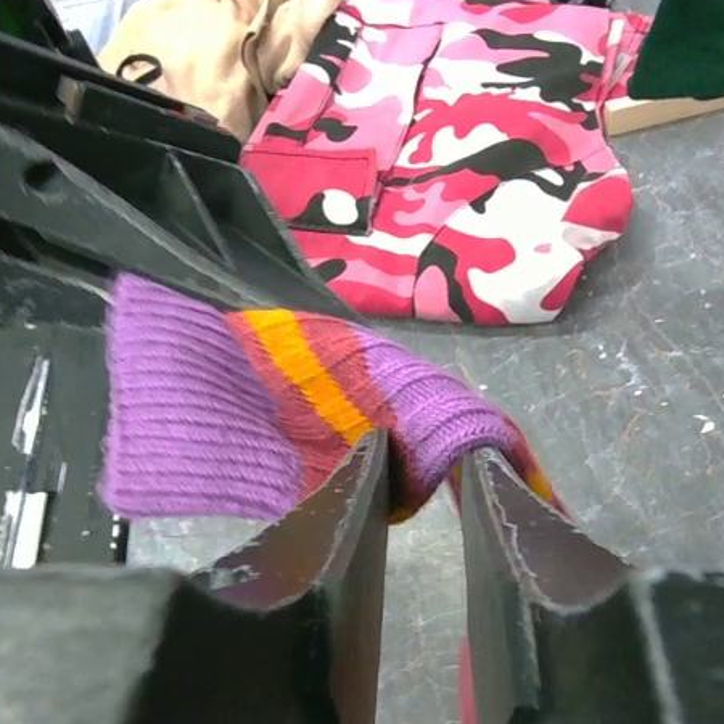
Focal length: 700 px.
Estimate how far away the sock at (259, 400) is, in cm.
14.7
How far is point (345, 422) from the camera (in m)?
0.151
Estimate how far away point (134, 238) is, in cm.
15.8
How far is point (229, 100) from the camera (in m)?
0.525
